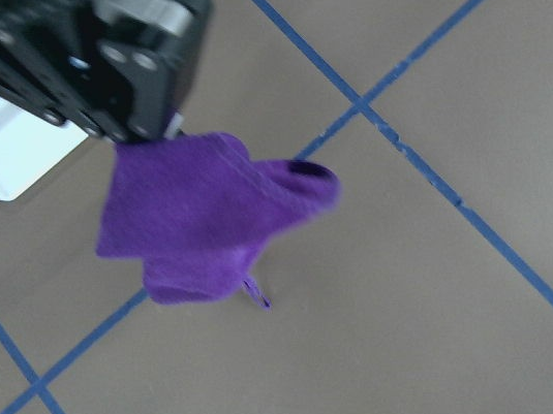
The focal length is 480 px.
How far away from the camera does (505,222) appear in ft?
1.360

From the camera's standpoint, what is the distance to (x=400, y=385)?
1.345 feet

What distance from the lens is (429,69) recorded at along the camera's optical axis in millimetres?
439

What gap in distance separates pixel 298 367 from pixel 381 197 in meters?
0.168

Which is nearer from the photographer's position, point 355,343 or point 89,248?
point 355,343

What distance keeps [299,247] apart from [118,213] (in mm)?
267

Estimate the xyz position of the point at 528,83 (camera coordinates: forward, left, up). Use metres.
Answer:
(0.426, -0.230, 0.113)

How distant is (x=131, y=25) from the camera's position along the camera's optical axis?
0.135 m

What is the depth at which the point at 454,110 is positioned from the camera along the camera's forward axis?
1.417 feet

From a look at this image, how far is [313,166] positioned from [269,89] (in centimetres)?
28.6

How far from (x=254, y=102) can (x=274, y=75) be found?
0.106 ft

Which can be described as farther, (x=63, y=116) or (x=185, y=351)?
(x=185, y=351)

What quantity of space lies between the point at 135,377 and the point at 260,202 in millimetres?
333

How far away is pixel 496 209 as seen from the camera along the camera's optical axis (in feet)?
1.367

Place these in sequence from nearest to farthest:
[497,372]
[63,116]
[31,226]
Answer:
[63,116]
[497,372]
[31,226]

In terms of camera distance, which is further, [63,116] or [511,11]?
[511,11]

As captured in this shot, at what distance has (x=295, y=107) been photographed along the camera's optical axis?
0.452 m

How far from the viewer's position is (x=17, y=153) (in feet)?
1.581

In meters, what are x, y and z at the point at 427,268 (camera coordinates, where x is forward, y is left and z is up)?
(0.419, -0.133, -0.055)

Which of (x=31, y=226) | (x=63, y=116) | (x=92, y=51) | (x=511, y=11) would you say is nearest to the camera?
(x=92, y=51)

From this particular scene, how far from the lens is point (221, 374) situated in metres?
0.431

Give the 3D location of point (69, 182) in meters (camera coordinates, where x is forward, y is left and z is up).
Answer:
(0.472, 0.201, 0.024)

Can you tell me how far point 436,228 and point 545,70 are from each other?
177 millimetres
